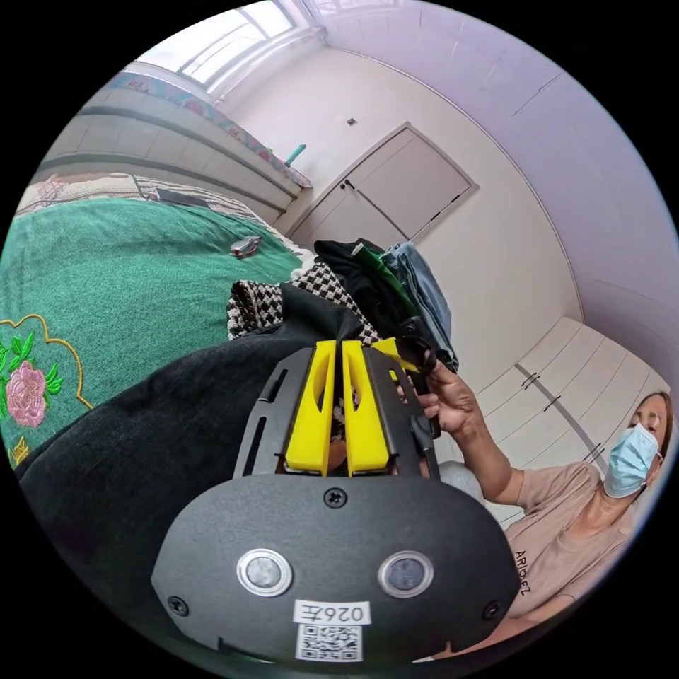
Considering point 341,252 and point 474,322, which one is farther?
point 474,322

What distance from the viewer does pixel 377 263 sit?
43.8 centimetres

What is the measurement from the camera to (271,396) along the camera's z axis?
8.4cm

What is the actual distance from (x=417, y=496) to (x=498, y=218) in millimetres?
2832

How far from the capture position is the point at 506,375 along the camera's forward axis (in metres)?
2.323

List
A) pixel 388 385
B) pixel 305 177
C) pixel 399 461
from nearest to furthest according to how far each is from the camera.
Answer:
pixel 399 461 < pixel 388 385 < pixel 305 177

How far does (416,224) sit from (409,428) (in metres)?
2.351

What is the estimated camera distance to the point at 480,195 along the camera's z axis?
1565mm

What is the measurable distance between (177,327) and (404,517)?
0.873 feet

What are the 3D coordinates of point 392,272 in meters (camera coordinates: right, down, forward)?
(0.123, -0.179, 0.472)

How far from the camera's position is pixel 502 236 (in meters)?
1.698

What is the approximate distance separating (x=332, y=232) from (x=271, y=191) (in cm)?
77.4

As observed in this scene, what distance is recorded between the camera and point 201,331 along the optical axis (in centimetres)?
21.3

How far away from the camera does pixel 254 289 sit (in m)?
0.286

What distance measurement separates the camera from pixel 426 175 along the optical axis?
1594 millimetres

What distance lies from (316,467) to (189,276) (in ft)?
1.102

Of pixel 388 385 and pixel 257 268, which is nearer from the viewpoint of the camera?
pixel 388 385

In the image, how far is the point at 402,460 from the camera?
6.1 centimetres

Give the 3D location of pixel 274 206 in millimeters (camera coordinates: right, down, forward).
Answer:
(-717, -1449, 1729)

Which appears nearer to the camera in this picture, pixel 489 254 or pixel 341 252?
pixel 341 252

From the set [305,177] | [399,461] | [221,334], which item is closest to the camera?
[399,461]

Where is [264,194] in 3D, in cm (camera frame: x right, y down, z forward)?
(-72.6, -139.4, 145.9)

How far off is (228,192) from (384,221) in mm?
1533
